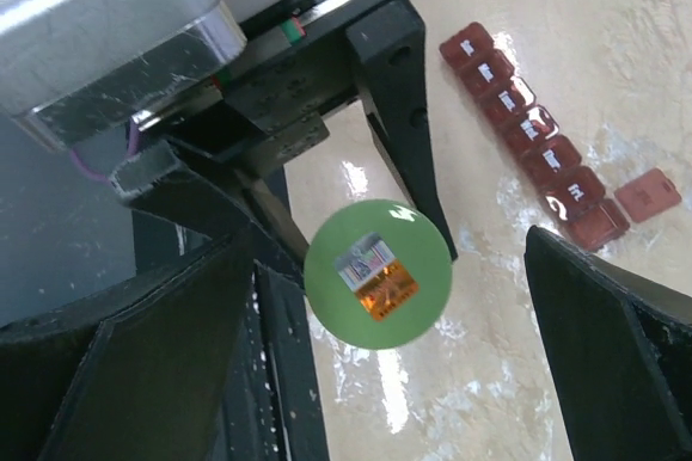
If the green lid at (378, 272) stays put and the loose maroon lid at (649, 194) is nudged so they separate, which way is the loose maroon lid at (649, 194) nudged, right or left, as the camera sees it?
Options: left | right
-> right
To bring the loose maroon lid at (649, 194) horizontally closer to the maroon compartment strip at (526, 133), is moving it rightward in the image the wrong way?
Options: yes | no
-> yes
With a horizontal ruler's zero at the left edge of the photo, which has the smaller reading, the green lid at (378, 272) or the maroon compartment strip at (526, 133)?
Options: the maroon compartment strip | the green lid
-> the green lid
